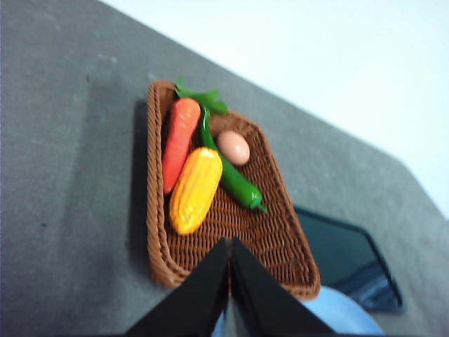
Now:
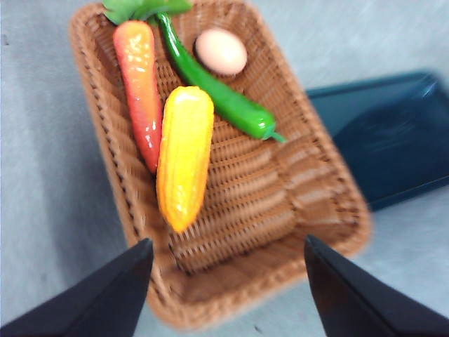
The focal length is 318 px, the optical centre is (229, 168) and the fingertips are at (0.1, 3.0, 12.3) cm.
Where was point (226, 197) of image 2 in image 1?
[212, 236]
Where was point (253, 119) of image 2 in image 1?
[246, 190]
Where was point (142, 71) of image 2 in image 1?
[185, 128]
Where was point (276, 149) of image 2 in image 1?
[256, 221]
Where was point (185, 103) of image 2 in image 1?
[206, 156]
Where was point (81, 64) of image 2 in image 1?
[153, 104]
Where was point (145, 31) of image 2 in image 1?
[197, 109]
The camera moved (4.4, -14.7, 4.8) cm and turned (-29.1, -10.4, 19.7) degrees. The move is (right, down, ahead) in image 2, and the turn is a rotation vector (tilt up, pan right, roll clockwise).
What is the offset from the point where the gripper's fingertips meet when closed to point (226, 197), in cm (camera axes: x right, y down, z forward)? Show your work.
Same point in image 1: (212, 236)
Lens distortion: small
With the camera's turn undone = (212, 236) rotated by (29.1, 10.4, -19.7) degrees = (266, 65)
Shift in y = 65 - 197 = -132 px
Pixels from centre = 65 - 168 = -103 px
Depth = (focal length * move down - pixels from centre * move ahead) / shift = (318 * (-14.7) - (-103) * 4.8) / (-132) = (-4674.6 - (-494.4)) / (-132) = -4180.2 / (-132) = 31.7 cm
Right of the camera = (x - centre x) * depth / focal length = (226 - 229) * 31.7 / 318 = -0.3 cm
Down from the camera = (y - centre y) * depth / focal length = (197 - 168) * 31.7 / 318 = 2.9 cm
Offset = (right, down, depth) - fingertips = (-0.3, 2.9, 31.7) - (0.1, 3.0, 12.3) = (-0.4, -0.1, 19.4) cm
Between the fingers? no
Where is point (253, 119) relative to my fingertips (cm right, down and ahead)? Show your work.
Same point in image 1: (246, 190)
Lens distortion: small
With the camera's turn undone = (246, 190) rotated by (29.1, 10.4, -19.7) degrees = (287, 0)
Shift in y = 0 - 119 = -119 px
Pixels from centre = 0 - 168 = -168 px
Depth = (focal length * move down - pixels from centre * move ahead) / shift = (318 * (-14.7) - (-168) * 4.8) / (-119) = (-4674.6 - (-806.4)) / (-119) = -3868.2 / (-119) = 32.5 cm
Right of the camera = (x - centre x) * depth / focal length = (253 - 229) * 32.5 / 318 = 2.5 cm
Down from the camera = (y - centre y) * depth / focal length = (119 - 168) * 32.5 / 318 = -5.0 cm
Offset = (right, down, depth) - fingertips = (2.5, -5.0, 32.5) - (0.1, 3.0, 12.3) = (2.4, -8.0, 20.2) cm
Between the fingers? no
